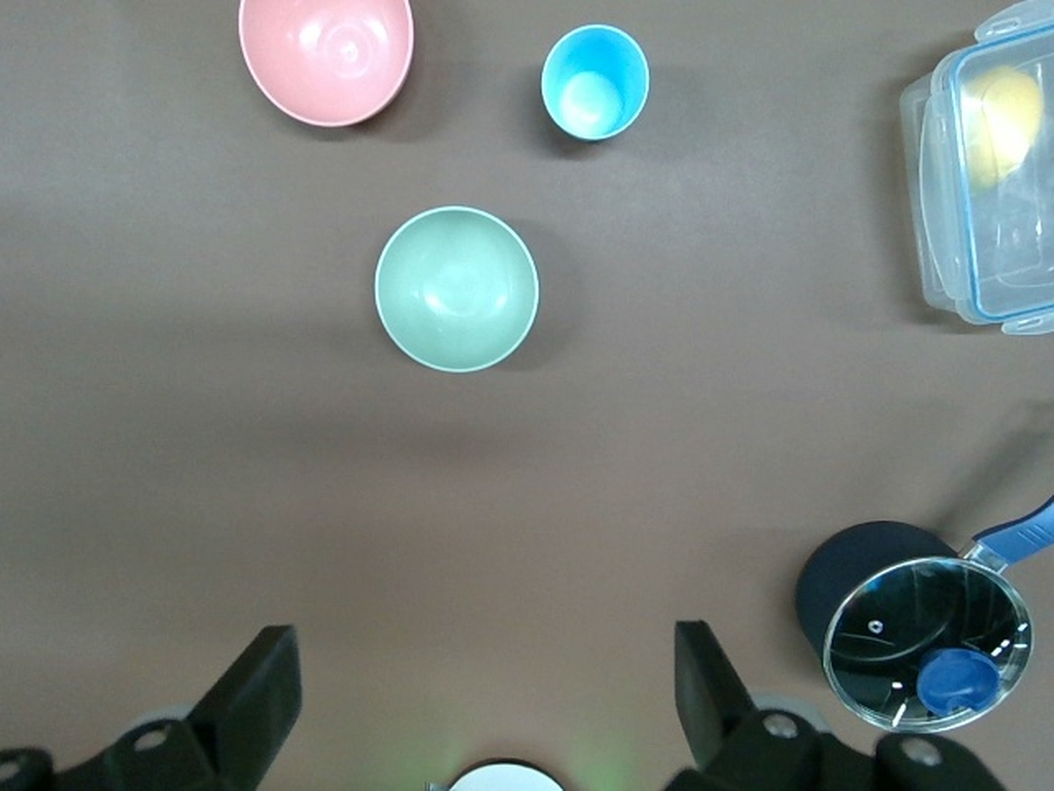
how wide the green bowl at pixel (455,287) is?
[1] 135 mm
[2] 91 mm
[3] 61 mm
[1] 135 mm
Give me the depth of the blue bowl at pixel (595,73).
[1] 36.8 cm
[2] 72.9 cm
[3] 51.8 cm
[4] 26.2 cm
[3] 51.8 cm
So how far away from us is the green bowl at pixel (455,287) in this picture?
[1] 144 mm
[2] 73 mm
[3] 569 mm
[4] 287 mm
[3] 569 mm
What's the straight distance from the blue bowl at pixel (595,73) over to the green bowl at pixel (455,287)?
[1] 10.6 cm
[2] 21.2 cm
[2] 21.2 cm
